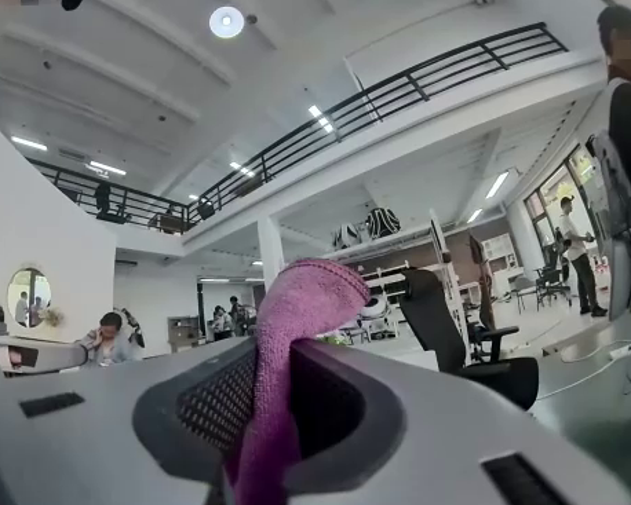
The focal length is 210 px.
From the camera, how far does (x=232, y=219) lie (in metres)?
3.284

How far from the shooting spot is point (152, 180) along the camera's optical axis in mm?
5656

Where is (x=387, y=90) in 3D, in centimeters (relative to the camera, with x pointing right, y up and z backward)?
(110.5, 223.3, -241.6)

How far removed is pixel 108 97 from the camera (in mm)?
2599

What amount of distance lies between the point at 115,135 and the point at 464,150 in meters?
8.071

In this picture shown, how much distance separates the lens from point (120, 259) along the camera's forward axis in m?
3.424

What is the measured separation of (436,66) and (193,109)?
18.154ft

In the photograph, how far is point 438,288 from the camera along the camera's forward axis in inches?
54.08

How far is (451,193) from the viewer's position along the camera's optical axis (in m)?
3.808

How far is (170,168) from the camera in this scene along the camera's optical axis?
5.098 meters

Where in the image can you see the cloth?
(299, 299)

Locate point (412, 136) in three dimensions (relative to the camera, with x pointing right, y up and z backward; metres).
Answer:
(1.091, 1.217, -2.007)

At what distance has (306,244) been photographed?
16.973 ft

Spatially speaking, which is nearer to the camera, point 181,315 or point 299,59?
point 299,59

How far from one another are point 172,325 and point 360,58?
23.272 feet

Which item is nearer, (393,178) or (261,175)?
(393,178)

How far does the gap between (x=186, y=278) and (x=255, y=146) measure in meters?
4.632
